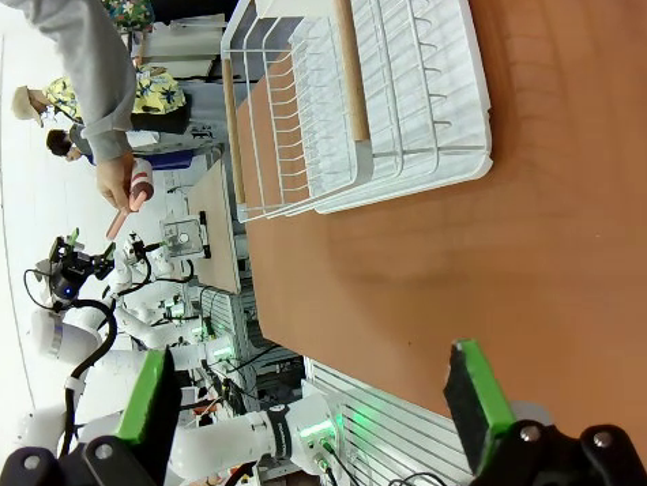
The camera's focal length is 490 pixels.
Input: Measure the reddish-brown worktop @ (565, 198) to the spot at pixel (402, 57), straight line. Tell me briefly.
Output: I get 27.4 cm.
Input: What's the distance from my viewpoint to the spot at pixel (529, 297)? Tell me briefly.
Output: 42.3 cm from the camera.
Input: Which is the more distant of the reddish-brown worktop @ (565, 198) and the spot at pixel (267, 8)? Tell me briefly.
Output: I'd go with the spot at pixel (267, 8).
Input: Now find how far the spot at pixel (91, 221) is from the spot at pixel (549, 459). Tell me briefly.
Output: ~407.0 cm
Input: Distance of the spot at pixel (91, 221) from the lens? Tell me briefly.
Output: Its depth is about 367.8 cm.
